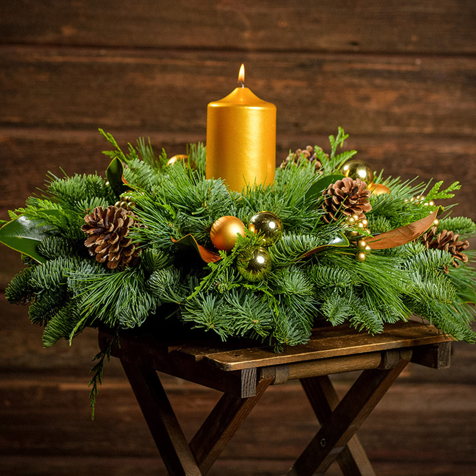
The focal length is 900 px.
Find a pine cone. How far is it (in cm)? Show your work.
Pixel: (111, 236)
Edges: (98, 206), (123, 269)
Apparent size = sqrt((123 - 98)**2 + (269 - 206)**2) = 68 px
Physical size ~ 6.6 cm
Distance from the camera = focal length * physical size / apparent size = 900 * 6.6 / 68 = 87.4 cm
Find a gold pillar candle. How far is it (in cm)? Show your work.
Pixel: (241, 138)
Edges: (240, 190), (241, 64)
Apparent size = sqrt((241 - 240)**2 + (190 - 64)**2) = 126 px
Physical size ~ 13.7 cm
Distance from the camera = focal length * physical size / apparent size = 900 * 13.7 / 126 = 97.9 cm
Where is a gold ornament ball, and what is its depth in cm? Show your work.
Pixel: (226, 232)
Edges: (215, 247), (237, 218)
Apparent size = sqrt((237 - 215)**2 + (247 - 218)**2) = 36 px
Physical size ~ 3.5 cm
Distance from the camera = focal length * physical size / apparent size = 900 * 3.5 / 36 = 87.5 cm
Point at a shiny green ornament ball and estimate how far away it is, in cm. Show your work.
Pixel: (254, 263)
Edges: (238, 271), (270, 256)
Apparent size = sqrt((270 - 238)**2 + (271 - 256)**2) = 35 px
Physical size ~ 3.3 cm
Distance from the camera = focal length * physical size / apparent size = 900 * 3.3 / 35 = 84.9 cm
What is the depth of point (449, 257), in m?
0.974
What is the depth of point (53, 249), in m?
0.913
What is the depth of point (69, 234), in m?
0.923
